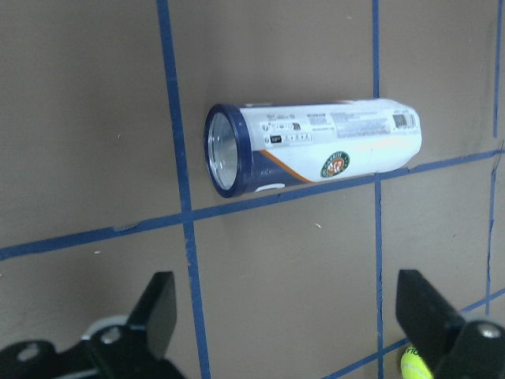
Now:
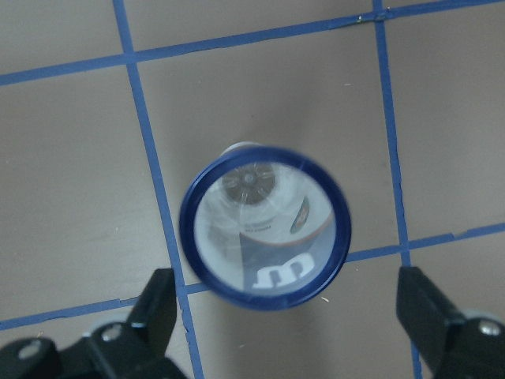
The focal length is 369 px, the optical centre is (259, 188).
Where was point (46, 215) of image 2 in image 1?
[20, 104]
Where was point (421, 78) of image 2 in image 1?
[399, 26]
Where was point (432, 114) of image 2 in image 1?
[404, 59]
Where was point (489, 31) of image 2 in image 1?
out of view
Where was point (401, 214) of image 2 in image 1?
hidden
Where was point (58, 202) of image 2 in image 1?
[40, 88]
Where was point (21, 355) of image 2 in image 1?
on the gripper
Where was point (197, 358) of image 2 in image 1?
[197, 289]
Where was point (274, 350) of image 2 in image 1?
[272, 274]
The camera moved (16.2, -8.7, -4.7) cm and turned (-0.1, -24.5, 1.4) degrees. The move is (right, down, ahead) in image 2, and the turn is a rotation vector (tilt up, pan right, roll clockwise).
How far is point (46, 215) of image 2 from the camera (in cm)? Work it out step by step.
In image 1: (20, 104)
Lens distortion: small
With the camera's turn undone = (20, 104) rotated by (0.1, 24.5, -1.4) degrees = (203, 119)
Disparity in x = 203 - 46 = 157 px
Pixels from centre = 203 - 259 = -56 px
Depth = (focal length * move right - pixels from centre * move ahead) / disparity = (369 * 16.2 - (-56) * (-4.7)) / 157 = (5977.8 - 263.2) / 157 = 5714.6 / 157 = 36.4 cm
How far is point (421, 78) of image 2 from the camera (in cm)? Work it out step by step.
In image 1: (399, 26)
Lens distortion: small
With the camera's turn undone = (399, 26) rotated by (0.1, 24.5, -1.4) degrees = (626, -34)
Disparity in x = 626 - 421 = 205 px
Pixels from centre = 626 - 259 = 367 px
Depth = (focal length * move right - pixels from centre * move ahead) / disparity = (369 * 16.2 - 367 * (-4.7)) / 205 = (5977.8 - (-1724.9)) / 205 = 7702.7 / 205 = 37.6 cm
